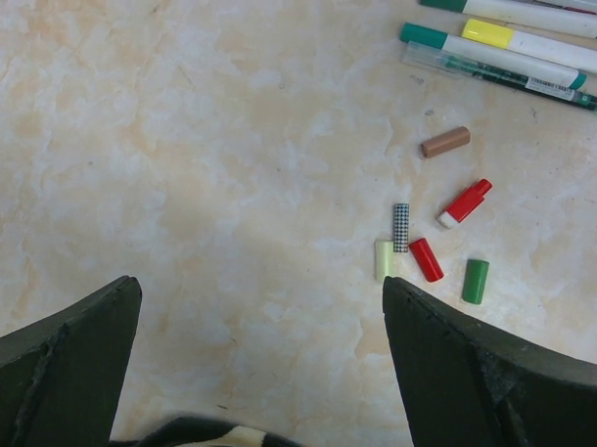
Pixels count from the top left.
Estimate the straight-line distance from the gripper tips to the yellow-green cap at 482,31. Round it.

26 centimeters

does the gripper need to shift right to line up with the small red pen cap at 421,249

yes

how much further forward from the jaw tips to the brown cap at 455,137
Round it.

16 centimeters

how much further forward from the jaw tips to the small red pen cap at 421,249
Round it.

10 centimeters

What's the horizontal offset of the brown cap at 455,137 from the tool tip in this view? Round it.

13 centimeters right

